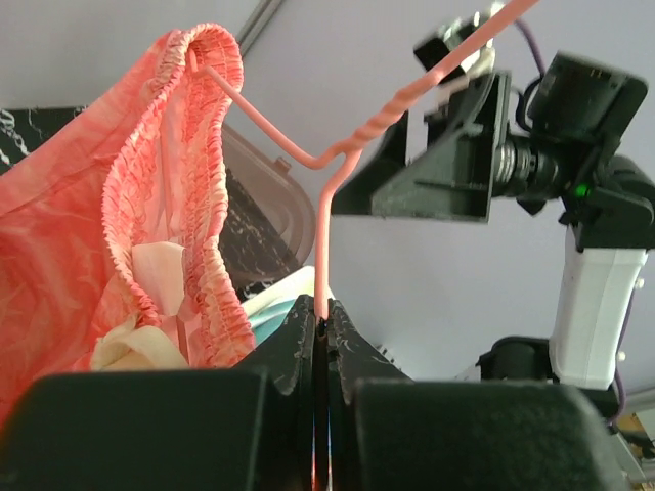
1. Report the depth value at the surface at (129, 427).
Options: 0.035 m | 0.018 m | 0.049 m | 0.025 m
0.035 m
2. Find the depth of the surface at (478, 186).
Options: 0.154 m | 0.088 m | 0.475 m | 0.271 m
0.271 m
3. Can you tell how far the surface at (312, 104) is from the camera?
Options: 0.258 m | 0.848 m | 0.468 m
0.848 m
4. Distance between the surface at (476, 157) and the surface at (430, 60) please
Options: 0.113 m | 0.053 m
0.113 m
